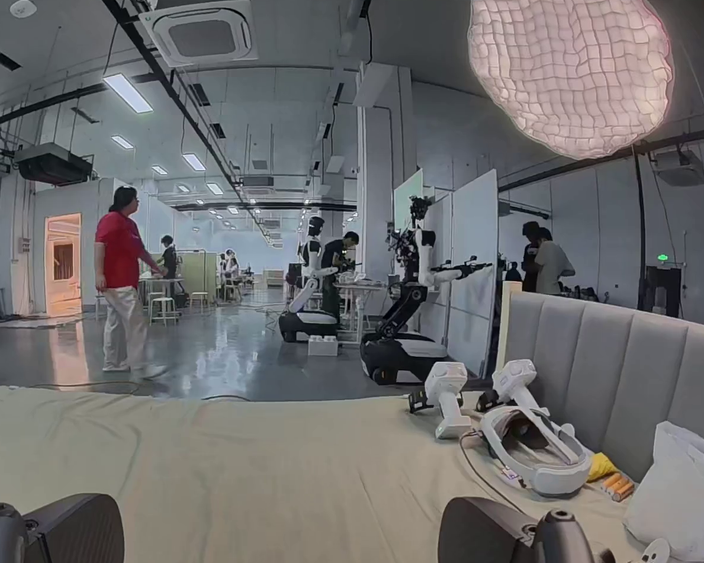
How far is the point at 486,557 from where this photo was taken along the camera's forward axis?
0.065m

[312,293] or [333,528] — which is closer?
[333,528]

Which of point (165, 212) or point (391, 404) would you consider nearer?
point (391, 404)

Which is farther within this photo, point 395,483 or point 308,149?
point 308,149

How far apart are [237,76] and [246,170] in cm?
237.1

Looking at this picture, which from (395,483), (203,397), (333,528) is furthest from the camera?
(203,397)

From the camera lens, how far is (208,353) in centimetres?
330.3

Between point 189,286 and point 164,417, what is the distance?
613.4 cm

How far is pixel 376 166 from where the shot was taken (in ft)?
19.857

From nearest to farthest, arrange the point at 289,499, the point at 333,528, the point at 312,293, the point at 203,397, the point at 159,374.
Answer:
the point at 333,528, the point at 289,499, the point at 203,397, the point at 159,374, the point at 312,293

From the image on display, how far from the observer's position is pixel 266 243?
7.037 m

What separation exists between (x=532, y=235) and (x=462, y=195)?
1.069 meters

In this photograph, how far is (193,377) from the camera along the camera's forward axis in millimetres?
2471

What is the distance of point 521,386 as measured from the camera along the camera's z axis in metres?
0.855

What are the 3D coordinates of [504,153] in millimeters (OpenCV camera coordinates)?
(3658, -3107, 7315)

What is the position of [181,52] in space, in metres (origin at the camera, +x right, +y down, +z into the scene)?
(-1.593, -2.507, 2.748)

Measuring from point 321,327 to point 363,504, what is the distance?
341.5cm

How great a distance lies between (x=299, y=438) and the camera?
0.710 metres

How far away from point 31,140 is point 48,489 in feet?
26.417

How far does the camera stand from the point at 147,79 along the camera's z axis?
11.596ft

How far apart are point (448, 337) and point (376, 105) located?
4.681 metres

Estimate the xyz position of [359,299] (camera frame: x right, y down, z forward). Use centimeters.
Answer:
(10.0, 23.0, 429.9)

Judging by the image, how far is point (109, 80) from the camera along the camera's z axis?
9.740 ft
